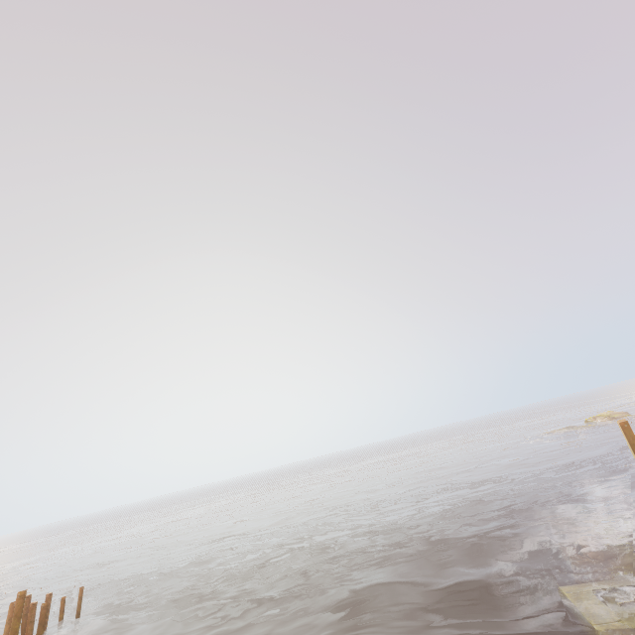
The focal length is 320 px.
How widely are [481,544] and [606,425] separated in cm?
3596

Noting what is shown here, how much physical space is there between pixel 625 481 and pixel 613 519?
262 inches

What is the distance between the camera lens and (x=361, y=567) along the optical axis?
14891 mm

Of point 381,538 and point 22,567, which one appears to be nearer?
point 381,538

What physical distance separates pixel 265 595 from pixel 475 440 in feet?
250

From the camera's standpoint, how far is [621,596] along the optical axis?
721cm

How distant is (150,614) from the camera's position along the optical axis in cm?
1551

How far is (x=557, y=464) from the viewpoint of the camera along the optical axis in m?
26.5

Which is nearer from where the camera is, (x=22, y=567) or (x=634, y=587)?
(x=634, y=587)

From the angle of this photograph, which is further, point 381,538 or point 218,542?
point 218,542

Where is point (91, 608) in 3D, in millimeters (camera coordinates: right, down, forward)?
(-13352, 17226, 18781)

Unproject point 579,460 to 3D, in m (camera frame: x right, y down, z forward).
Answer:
(21.36, 11.67, 25.84)

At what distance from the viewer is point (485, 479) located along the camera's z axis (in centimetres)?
2764

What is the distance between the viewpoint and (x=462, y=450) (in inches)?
2277

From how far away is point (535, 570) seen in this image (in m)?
10.8

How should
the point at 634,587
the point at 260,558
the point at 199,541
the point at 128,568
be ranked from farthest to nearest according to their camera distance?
1. the point at 199,541
2. the point at 128,568
3. the point at 260,558
4. the point at 634,587

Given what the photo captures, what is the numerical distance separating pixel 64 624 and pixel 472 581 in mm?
21326

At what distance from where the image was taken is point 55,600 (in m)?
22.8

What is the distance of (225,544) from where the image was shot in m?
27.7

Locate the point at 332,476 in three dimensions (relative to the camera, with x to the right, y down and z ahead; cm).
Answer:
(353, 3655, 7288)

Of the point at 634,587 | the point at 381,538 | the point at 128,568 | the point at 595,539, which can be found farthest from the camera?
the point at 128,568

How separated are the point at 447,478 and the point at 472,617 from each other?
26.6m

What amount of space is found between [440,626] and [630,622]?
476 centimetres
